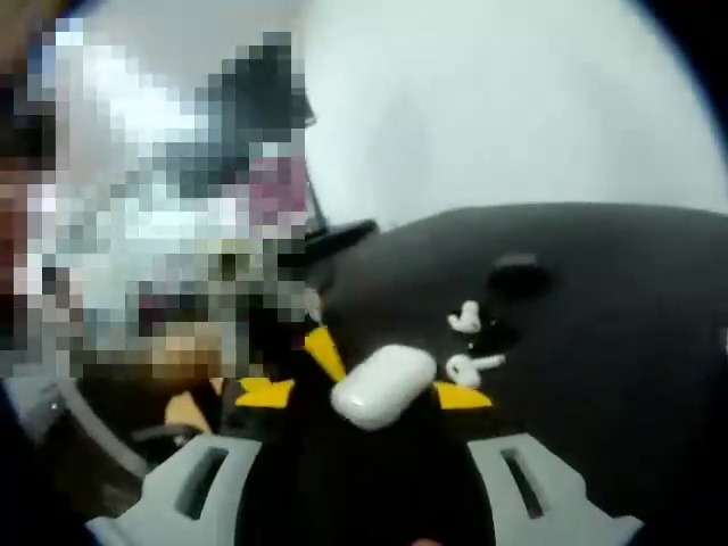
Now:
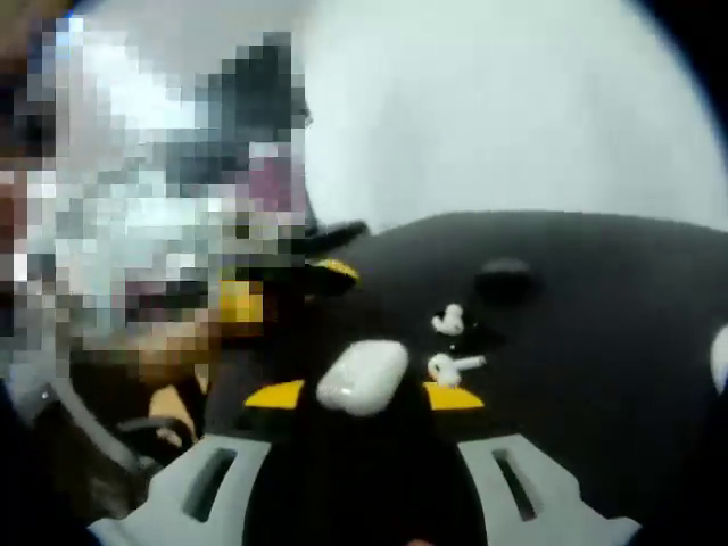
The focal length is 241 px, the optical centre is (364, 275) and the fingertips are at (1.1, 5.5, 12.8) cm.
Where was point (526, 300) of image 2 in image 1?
[542, 294]
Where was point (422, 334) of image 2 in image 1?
[439, 334]
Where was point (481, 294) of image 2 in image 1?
[497, 289]
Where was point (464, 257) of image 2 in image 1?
[476, 253]
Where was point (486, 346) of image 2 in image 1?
[504, 343]
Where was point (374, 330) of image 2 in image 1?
[391, 331]
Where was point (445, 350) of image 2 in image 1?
[464, 350]
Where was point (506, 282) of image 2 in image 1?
[522, 276]
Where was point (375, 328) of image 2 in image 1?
[392, 329]
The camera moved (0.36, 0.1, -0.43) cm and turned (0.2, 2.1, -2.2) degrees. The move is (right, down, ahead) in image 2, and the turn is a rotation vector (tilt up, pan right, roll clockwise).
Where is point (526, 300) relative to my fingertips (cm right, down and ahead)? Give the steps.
In image 1: (542, 294)
Lens distortion: too large to triangulate
Depth ≈ 16.8 cm
Right of the camera ≈ 13.5 cm
Down from the camera ≈ 2.2 cm
Offset = (right, down, depth) - fingertips = (13.5, 2.2, 16.8) - (1.1, 5.5, 12.8) = (12.4, -3.3, 4.0) cm
Between the fingers? no
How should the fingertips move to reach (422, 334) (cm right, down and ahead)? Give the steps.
In image 1: (439, 334)
Lens distortion: small
Without the rotation = (439, 334) rotated by (-0.2, -2.1, 2.2) degrees = (427, 337)
Parallax in x = 427 - 422 = 5 px, too small to triangulate
Depth ≈ 17.9 cm
Right of the camera ≈ 4.5 cm
Down from the camera ≈ 4.6 cm
Offset = (right, down, depth) - fingertips = (4.5, 4.6, 17.9) - (1.1, 5.5, 12.8) = (3.4, -0.9, 5.1) cm
Between the fingers? no
